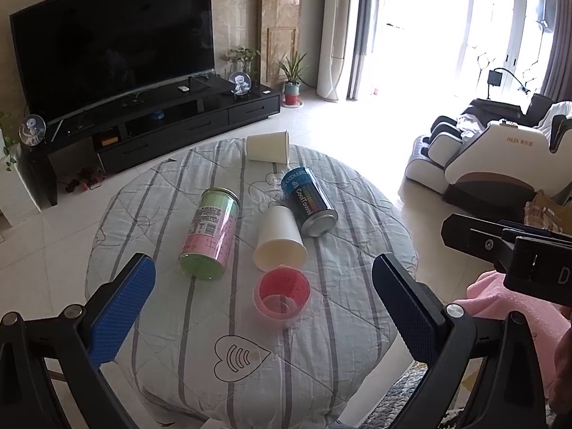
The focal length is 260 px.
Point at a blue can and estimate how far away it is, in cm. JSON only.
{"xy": [316, 215], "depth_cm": 38.9}
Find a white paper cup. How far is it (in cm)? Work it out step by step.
Pixel: (280, 246)
Edges: (258, 239), (300, 236)
Size in pixels = √((300 - 258)² + (239 - 236)²) = 42 px
True size ≈ 5.7 cm
Depth = focal length × true size / size in pixels = 260 × 5.7 / 42 = 35.3 cm
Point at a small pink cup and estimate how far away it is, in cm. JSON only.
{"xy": [283, 290], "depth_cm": 32.6}
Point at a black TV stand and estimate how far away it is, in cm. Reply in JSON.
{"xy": [166, 119], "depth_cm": 178.0}
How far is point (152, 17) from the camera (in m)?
1.408
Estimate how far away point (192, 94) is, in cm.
175.6
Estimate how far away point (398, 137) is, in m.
2.181
